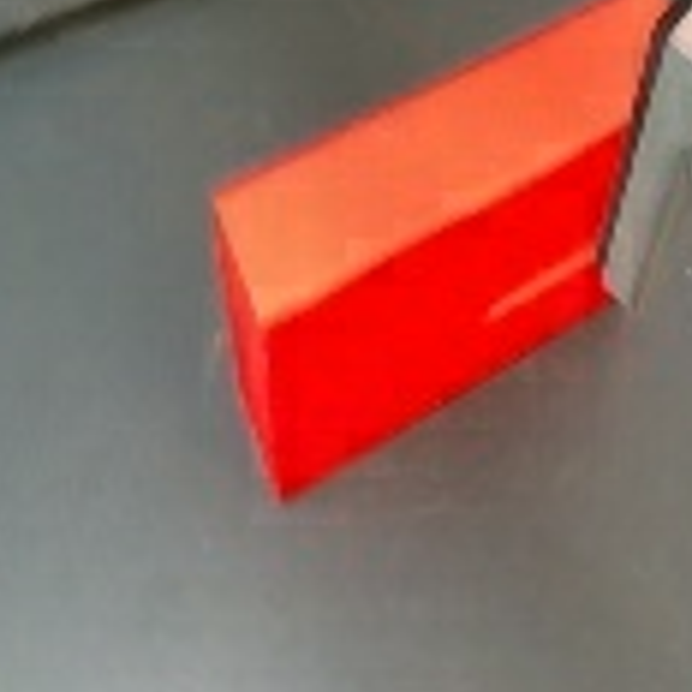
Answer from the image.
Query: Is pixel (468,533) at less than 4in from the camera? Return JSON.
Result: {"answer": false}
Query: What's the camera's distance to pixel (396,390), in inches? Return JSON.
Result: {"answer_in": 8.2}
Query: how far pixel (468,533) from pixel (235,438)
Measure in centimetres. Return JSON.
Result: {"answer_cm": 5.6}
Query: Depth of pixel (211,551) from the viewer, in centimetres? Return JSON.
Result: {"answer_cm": 21.3}
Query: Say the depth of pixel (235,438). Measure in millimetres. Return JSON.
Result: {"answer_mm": 222}
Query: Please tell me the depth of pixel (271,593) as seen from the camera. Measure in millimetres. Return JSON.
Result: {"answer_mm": 210}
